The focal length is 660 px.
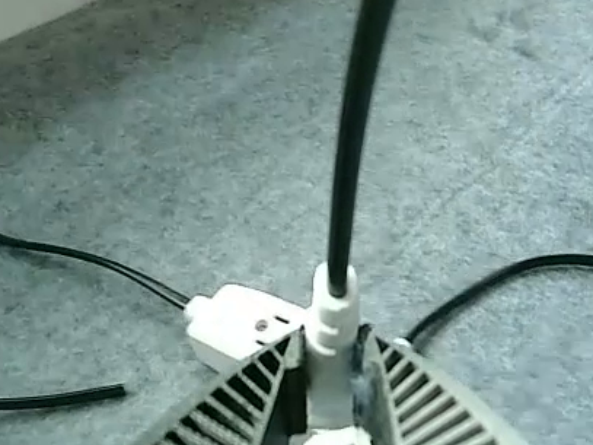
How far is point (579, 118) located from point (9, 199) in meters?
0.293

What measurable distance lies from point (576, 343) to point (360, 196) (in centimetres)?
11.9

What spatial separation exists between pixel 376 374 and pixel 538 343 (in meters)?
0.150

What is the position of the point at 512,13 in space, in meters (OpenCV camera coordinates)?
(0.147, -0.142, 0.447)

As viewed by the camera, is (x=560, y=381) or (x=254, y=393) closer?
(x=254, y=393)

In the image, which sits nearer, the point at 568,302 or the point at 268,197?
the point at 568,302

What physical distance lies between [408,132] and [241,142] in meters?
0.089

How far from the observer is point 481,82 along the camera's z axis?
0.384 m

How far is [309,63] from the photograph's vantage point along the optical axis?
40.9cm

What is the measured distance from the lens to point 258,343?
0.227 m

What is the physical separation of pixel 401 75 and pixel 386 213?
127mm

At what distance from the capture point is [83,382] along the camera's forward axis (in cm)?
24.2

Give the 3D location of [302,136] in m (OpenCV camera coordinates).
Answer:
(0.003, -0.045, 0.351)

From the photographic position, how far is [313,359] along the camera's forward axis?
0.129 meters

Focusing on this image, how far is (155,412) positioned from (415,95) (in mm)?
232

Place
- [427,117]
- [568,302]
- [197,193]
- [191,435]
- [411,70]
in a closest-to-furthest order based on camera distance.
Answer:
[191,435]
[568,302]
[197,193]
[427,117]
[411,70]

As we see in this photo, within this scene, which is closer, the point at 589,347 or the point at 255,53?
the point at 589,347

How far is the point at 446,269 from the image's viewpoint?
274 millimetres

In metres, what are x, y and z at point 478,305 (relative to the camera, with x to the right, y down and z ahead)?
(0.073, 0.033, 0.258)

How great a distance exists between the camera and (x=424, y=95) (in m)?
0.375

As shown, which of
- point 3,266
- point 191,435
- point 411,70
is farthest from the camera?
point 411,70

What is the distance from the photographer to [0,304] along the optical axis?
27.4 cm

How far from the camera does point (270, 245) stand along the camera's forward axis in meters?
0.290
